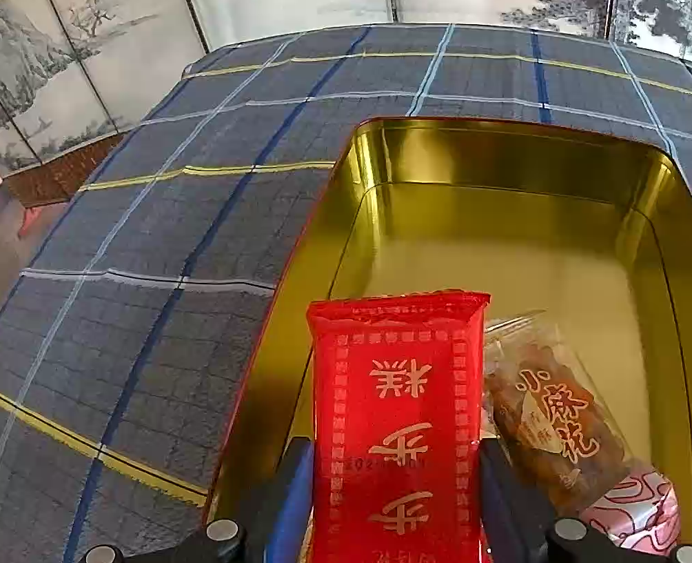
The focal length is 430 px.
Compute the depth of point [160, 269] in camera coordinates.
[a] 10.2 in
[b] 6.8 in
[a]
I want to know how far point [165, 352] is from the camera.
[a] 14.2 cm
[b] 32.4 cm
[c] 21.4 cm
[c]
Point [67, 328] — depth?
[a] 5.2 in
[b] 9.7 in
[b]
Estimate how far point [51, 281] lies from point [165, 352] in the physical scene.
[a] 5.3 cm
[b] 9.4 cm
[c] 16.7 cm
[c]
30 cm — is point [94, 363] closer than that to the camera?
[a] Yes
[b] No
[a]
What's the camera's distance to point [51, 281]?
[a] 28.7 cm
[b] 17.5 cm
[a]
